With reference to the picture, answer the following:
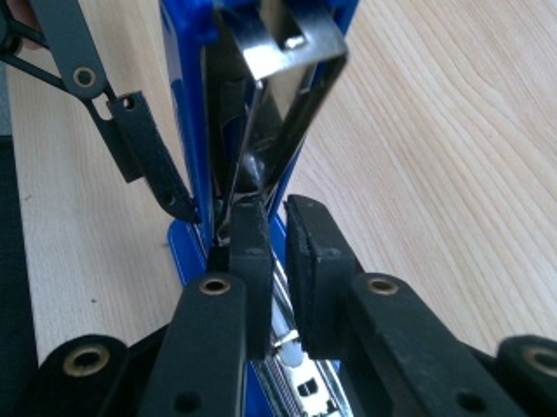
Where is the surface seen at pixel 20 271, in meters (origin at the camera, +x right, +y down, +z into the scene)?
(-0.135, 0.033, 0.185)

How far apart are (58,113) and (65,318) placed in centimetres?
10.6

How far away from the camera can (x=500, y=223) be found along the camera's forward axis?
19.0cm

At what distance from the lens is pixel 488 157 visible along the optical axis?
0.205 meters

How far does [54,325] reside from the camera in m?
0.146

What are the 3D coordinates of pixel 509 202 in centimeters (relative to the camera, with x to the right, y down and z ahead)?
(11.3, -0.3, 19.6)

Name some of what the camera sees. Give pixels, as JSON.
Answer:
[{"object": "opened stapler", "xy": [260, 112]}]

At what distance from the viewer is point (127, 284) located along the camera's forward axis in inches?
6.15

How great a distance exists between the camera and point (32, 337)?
0.186m

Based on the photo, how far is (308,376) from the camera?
0.350 feet

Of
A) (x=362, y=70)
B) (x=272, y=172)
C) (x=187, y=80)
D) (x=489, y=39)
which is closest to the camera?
(x=187, y=80)

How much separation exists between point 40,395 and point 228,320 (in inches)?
1.11

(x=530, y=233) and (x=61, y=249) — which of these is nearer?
(x=61, y=249)

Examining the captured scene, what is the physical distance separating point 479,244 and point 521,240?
0.021 meters

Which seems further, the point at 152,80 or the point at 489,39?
the point at 489,39

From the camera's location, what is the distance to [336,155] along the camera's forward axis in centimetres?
19.5

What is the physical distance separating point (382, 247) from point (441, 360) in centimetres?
12.4

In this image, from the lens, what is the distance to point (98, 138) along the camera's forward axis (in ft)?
0.601
